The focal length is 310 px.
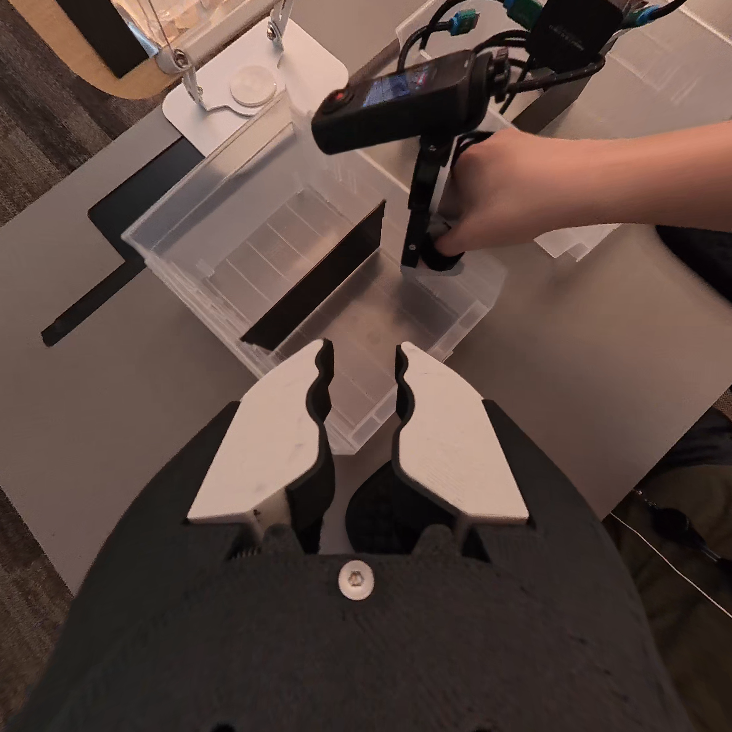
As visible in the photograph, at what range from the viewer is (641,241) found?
36.9 cm

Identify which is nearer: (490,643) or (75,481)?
(490,643)

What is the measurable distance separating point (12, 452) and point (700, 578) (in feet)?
2.439

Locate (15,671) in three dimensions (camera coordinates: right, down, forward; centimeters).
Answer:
(-114.1, 99.5, 100.0)

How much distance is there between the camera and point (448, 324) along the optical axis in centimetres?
36.3

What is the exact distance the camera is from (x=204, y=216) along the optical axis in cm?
32.4

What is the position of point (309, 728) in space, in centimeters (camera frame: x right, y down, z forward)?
(-0.7, 4.3, 3.7)

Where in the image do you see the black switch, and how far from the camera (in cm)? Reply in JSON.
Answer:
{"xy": [570, 36], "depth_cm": 26.4}

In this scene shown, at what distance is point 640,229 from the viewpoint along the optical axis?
0.371m

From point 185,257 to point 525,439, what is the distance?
1.240 ft

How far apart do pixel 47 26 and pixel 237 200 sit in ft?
0.530

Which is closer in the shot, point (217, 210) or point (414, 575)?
point (414, 575)

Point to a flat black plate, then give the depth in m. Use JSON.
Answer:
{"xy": [114, 222], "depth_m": 0.400}

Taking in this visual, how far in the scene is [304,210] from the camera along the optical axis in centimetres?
39.2

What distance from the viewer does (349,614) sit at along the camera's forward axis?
0.046 metres

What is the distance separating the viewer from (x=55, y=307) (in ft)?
1.263

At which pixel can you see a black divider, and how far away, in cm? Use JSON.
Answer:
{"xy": [317, 273], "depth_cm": 31.0}

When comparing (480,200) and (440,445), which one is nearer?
(440,445)

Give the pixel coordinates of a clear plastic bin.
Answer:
[190, 222]

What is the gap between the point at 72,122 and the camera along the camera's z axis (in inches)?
51.27

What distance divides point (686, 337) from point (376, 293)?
0.357m
